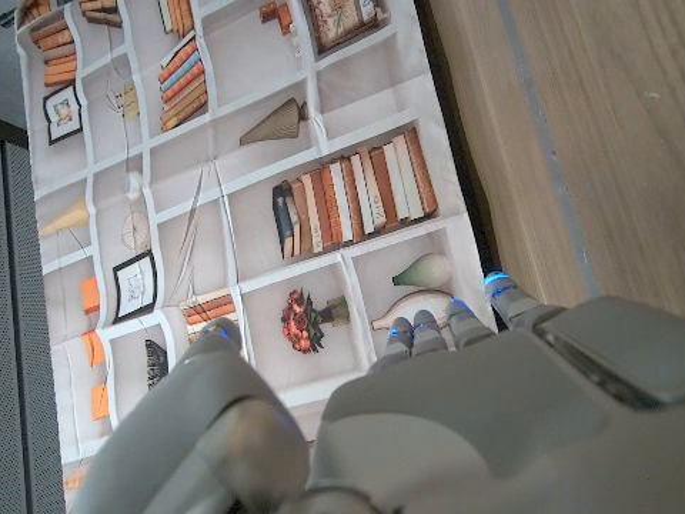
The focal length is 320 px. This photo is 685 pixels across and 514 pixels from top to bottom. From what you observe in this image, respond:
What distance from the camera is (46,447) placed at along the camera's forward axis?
1108mm

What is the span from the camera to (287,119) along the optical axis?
55.5cm

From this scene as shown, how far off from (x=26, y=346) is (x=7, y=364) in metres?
0.076

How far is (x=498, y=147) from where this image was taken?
361 millimetres

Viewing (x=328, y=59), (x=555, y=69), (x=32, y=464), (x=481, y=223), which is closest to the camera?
(x=555, y=69)

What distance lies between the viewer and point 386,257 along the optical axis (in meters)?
0.473

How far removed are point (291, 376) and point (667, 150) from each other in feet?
1.555

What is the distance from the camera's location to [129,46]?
66.3 centimetres

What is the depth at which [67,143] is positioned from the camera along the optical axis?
0.684m

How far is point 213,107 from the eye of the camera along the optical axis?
0.612 m

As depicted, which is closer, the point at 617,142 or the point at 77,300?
the point at 617,142

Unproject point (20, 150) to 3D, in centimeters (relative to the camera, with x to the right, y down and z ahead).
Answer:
(-128.9, -38.9, 128.5)

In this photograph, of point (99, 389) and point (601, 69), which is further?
point (99, 389)

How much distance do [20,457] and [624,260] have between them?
164.1 centimetres

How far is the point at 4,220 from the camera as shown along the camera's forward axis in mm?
1188

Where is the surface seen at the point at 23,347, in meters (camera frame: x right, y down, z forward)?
(-1.156, 0.303, 1.131)

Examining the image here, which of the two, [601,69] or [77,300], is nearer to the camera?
[601,69]

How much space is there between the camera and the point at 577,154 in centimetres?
21.4

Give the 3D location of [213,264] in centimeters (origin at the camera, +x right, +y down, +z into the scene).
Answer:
(-22.6, 1.3, 55.3)

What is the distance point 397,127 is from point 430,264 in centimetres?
20.3

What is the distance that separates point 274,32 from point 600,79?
576mm

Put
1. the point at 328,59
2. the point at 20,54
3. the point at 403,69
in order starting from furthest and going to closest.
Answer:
the point at 20,54, the point at 328,59, the point at 403,69

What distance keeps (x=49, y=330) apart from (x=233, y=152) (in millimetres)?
504
